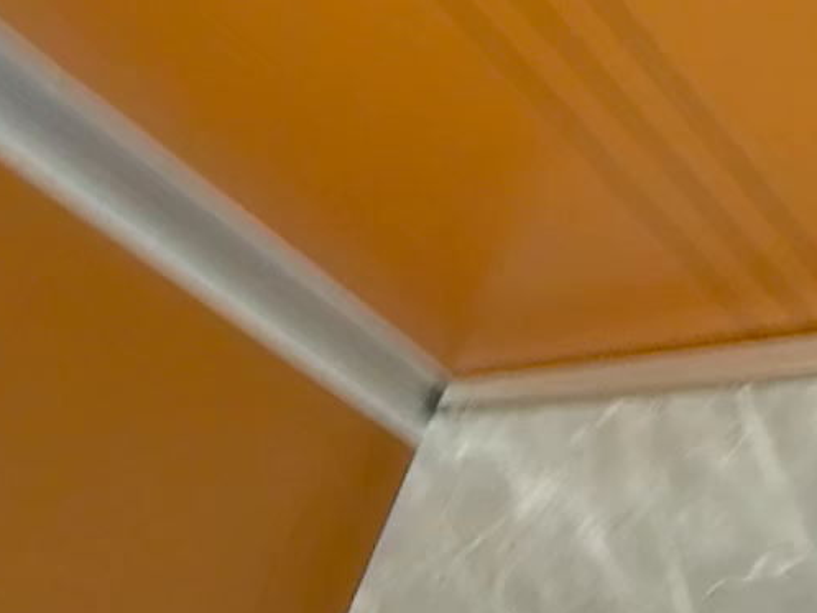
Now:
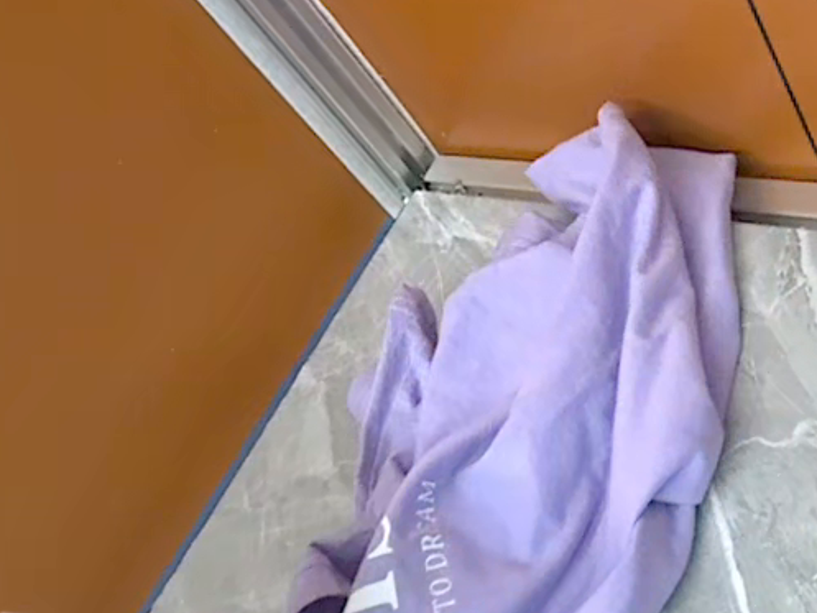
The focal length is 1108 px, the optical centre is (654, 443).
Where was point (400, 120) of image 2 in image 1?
[414, 359]
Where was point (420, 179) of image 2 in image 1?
[435, 406]
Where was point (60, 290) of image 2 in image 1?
[146, 572]
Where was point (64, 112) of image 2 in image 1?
[130, 425]
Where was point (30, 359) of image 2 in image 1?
out of view
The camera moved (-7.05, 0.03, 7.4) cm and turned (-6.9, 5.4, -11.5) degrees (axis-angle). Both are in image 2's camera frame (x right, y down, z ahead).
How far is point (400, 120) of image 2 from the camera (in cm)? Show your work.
Match in image 1: (414, 359)
Lens distortion: small, but non-square pixels can throw off triangulation
Depth by eye ≈ 76.3 cm
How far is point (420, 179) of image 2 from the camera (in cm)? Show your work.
Match in image 1: (435, 406)
Lens distortion: small, but non-square pixels can throw off triangulation
Depth by eye ≈ 79.2 cm
